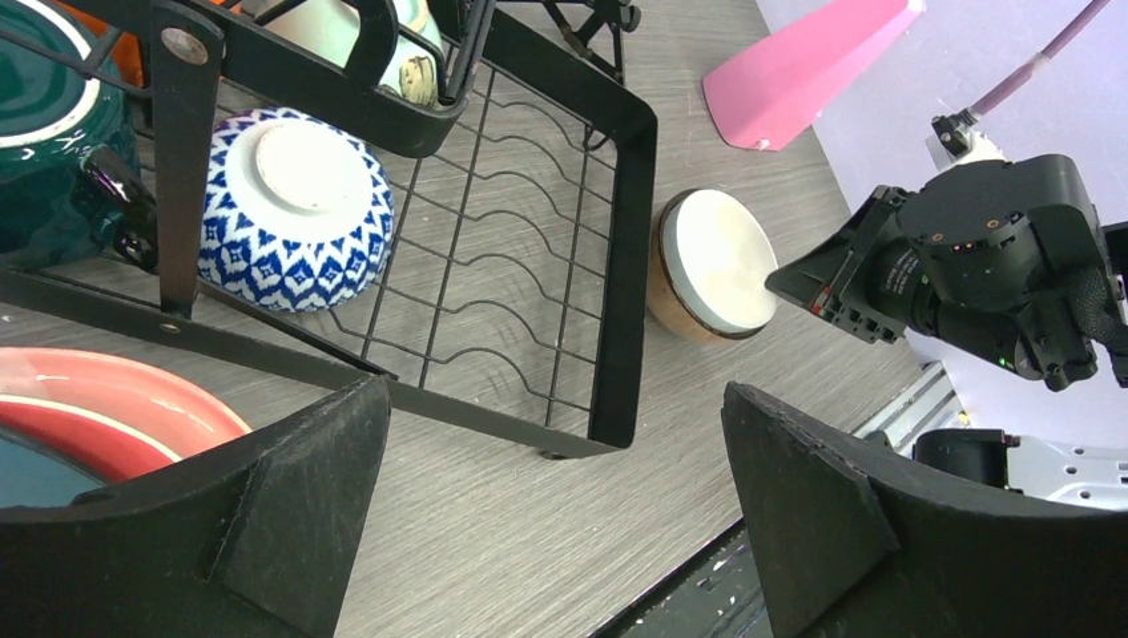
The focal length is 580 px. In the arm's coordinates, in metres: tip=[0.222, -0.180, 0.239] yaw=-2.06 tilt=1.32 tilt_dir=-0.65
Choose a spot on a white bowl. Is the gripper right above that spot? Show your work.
White bowl: at (718, 251)
Spot straight below the gripper: (348, 482)
Offset right in the image ≈ 0.236 m
Offset up in the image ≈ 0.181 m
Image right, in the arm's axes = (cos(yaw), sin(yaw)) = (cos(-2.06), sin(-2.06)) = (-0.470, -0.883)
Image up, in the arm's axes = (-sin(yaw), cos(yaw)) = (0.883, -0.470)
Move = offset right × image right + offset up × image up = 0.236 × (-0.470, -0.883) + 0.181 × (0.883, -0.470) = (0.049, -0.293) m
Goal = tip + move = (0.222, -0.180) + (0.049, -0.293) = (0.271, -0.473) m
Length of the move = √(0.049² + (-0.293)²) = 0.297 m
Lined up (within 0.02 m)? 0.297 ≥ 0.02, so no
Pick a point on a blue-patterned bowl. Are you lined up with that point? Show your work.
Blue-patterned bowl: at (295, 242)
Spot straight below the gripper: (348, 482)
Offset right in the image ≈ -0.055 m
Offset up in the image ≈ 0.103 m
Image right, in the arm's axes = (cos(yaw), sin(yaw)) = (cos(-2.06), sin(-2.06)) = (-0.470, -0.883)
Image up, in the arm's axes = (-sin(yaw), cos(yaw)) = (0.883, -0.470)
Move = offset right × image right + offset up × image up = -0.055 × (-0.470, -0.883) + 0.103 × (0.883, -0.470) = (0.117, 0.000) m
Goal = tip + move = (0.222, -0.180) + (0.117, 0.000) = (0.339, -0.180) m
Length of the move = √(0.117² + 0.000²) = 0.117 m
Lined up (within 0.02 m)? 0.117 ≥ 0.02, so no
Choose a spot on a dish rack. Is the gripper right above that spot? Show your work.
Dish rack: at (562, 205)
Spot straight below the gripper: (348, 482)
Offset right in the image ≈ 0.136 m
Offset up in the image ≈ 0.229 m
Image right, in the arm's axes = (cos(yaw), sin(yaw)) = (cos(-2.06), sin(-2.06)) = (-0.470, -0.883)
Image up, in the arm's axes = (-sin(yaw), cos(yaw)) = (0.883, -0.470)
Move = offset right × image right + offset up × image up = 0.136 × (-0.470, -0.883) + 0.229 × (0.883, -0.470) = (0.138, -0.228) m
Goal = tip + move = (0.222, -0.180) + (0.138, -0.228) = (0.360, -0.408) m
Length of the move = √(0.138² + (-0.228)²) = 0.267 m
Lined up (within 0.02 m)? 0.267 ≥ 0.02, so no
